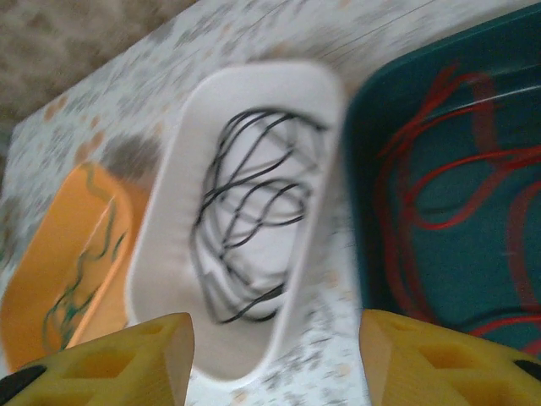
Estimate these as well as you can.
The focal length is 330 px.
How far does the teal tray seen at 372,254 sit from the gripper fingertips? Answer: About 13.0 centimetres.
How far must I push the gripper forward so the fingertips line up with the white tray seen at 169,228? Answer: About 19.9 centimetres.
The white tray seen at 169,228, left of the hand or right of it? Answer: Left.
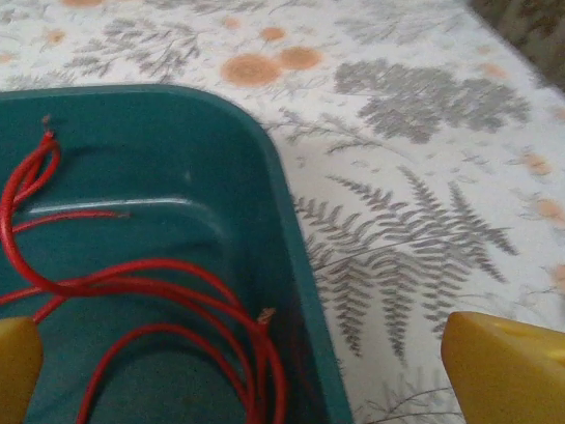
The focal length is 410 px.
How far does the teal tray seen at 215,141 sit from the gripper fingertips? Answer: About 9.5 centimetres.
